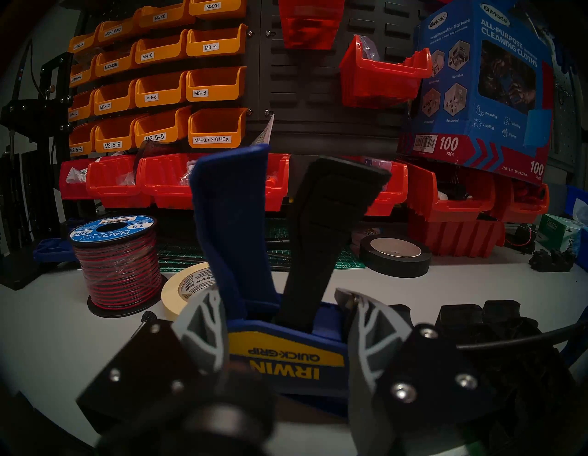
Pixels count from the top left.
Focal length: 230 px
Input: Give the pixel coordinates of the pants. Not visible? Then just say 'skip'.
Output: skip
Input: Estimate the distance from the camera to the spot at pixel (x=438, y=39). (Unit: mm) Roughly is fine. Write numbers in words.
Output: two hundred fifty-eight millimetres
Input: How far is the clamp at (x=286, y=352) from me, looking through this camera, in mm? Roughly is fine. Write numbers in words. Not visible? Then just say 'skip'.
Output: one hundred four millimetres
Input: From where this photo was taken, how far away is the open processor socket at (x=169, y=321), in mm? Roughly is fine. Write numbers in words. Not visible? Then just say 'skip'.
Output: skip
